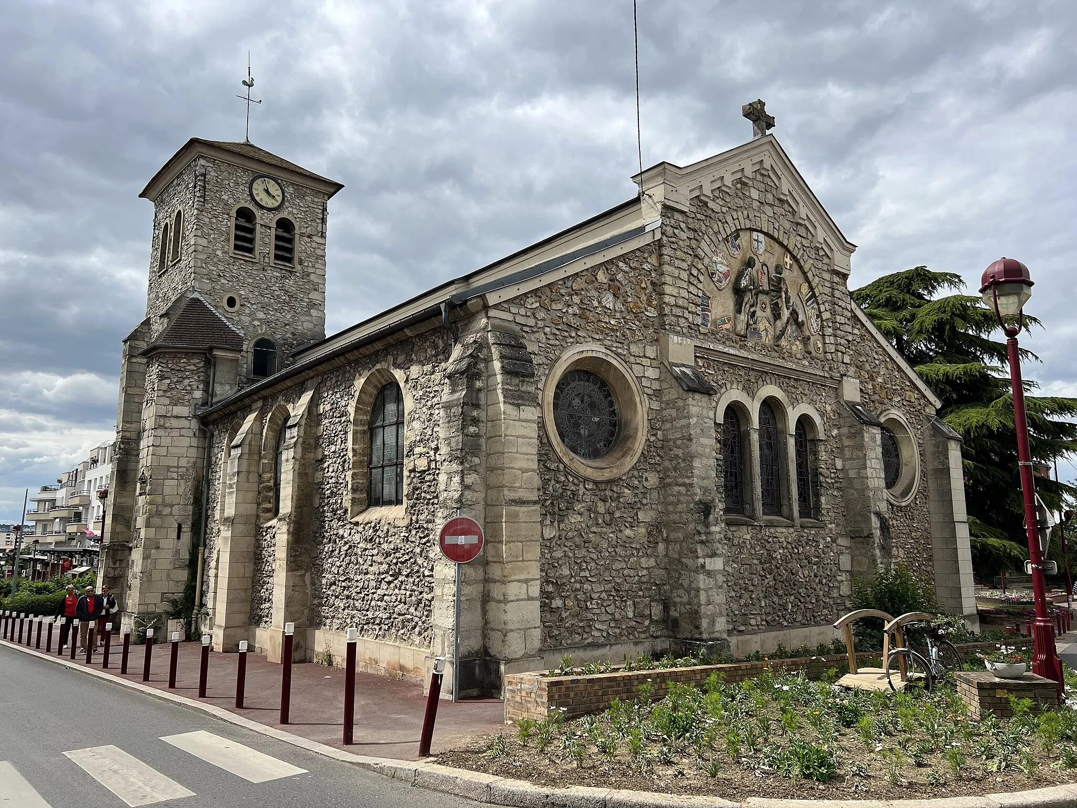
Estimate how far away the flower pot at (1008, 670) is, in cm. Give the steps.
Edges: (985, 664), (1027, 667)
True span ≈ 39.8 cm
Span in pixels = √((1027 - 985)² + (667 - 664)²) = 42 px
Focal length ≈ 720 px
Distance = focal length · true span / span in pixels = 720 · 39.8 / 42 = 682.3 cm
